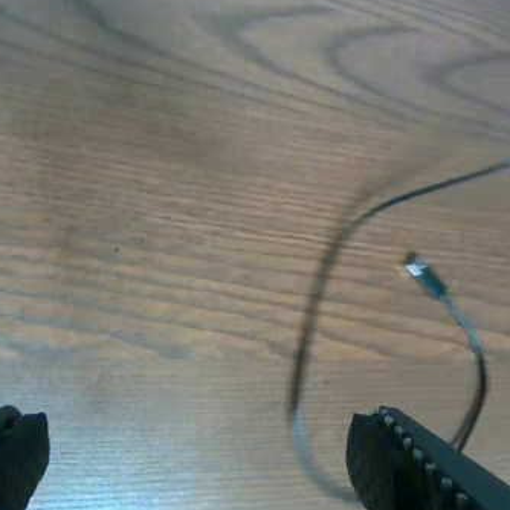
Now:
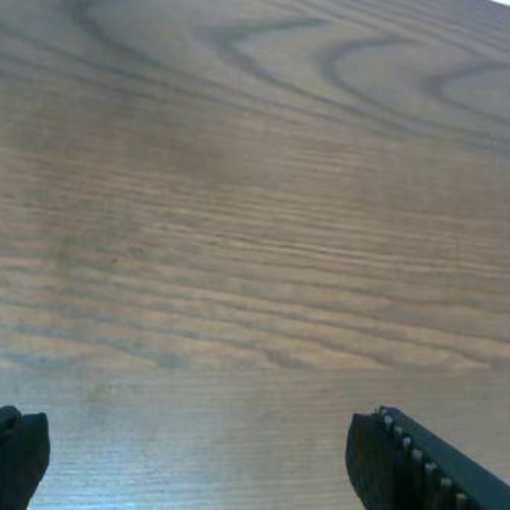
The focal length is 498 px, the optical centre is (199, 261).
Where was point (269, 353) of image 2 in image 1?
[271, 344]
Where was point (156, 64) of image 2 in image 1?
[159, 52]
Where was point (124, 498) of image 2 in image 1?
[125, 487]
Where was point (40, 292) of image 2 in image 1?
[41, 281]
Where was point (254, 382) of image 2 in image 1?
[256, 373]
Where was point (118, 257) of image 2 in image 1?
[120, 246]
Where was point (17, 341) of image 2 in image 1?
[18, 330]
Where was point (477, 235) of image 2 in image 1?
[480, 227]
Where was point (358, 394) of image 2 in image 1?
[360, 386]
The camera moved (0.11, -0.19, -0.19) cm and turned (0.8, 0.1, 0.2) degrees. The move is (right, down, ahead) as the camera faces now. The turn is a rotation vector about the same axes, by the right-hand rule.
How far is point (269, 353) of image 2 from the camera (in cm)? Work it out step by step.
In image 1: (271, 344)
Lens distortion: small
Corrected for the turn = (271, 344) rotated by (-0.8, -0.1, -0.2) degrees = (271, 351)
Parallax in x = 271 - 269 = 2 px, too small to triangulate
Estimated depth ≈ 36.0 cm
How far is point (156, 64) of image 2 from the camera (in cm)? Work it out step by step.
In image 1: (159, 52)
Lens distortion: small
Corrected for the turn = (159, 52) rotated by (-0.8, -0.1, -0.2) degrees = (158, 60)
Parallax in y = 60 - 64 = -4 px, too small to triangulate
Estimated depth ≈ 36.4 cm
